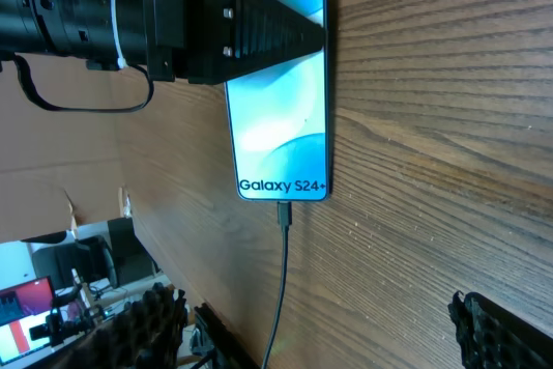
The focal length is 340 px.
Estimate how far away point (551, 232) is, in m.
0.17
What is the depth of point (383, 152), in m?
0.23
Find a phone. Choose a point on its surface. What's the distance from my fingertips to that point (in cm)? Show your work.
Where the fingertips would meet: pixel (325, 308), depth ≈ 9.5 cm
Phone: pixel (278, 96), depth ≈ 24.4 cm
Ahead = object depth − fingertip depth = 24.4 − 9.5 = 14.9 cm
Right of the fingertips ≈ -3.5 cm
Down from the fingertips ≈ -9.8 cm
Distance = √(ahead² + right² + down²) = √(14.9² + (-3.5)² + (-9.8)²) = 18.2 cm
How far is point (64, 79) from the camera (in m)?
0.68
